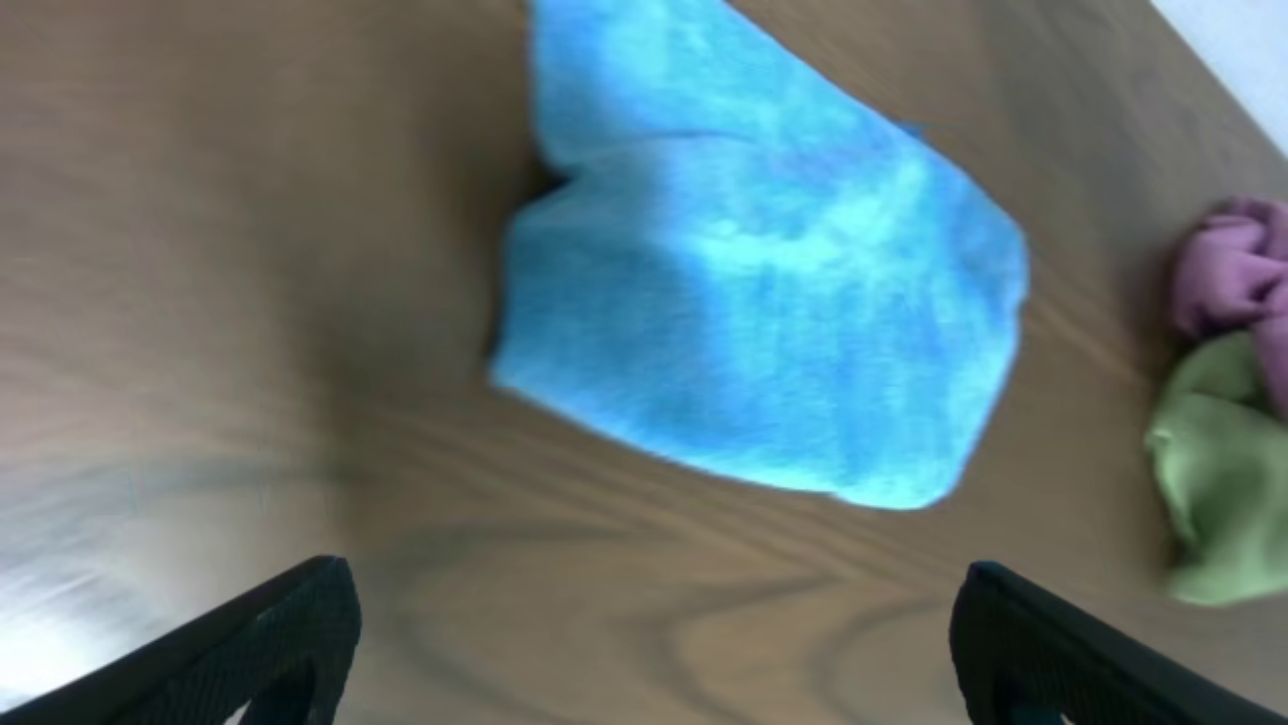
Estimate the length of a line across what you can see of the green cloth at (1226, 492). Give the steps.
Physical span ≈ 18.7 cm
Endpoints: (1202, 347), (1244, 599)
Apparent span = √((1244 − 1202)² + (599 − 347)²) = 255 px
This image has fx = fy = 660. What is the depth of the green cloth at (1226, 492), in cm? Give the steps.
Depth = focal length × physical span ÷ apparent span = 660 × 18.7 ÷ 255 = 48.4 cm
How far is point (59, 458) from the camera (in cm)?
18.0
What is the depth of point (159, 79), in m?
0.199
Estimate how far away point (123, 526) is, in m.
0.185
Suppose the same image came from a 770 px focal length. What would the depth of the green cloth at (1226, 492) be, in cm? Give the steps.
Depth = focal length × physical span ÷ apparent span = 770 × 18.7 ÷ 255 = 56.5 cm
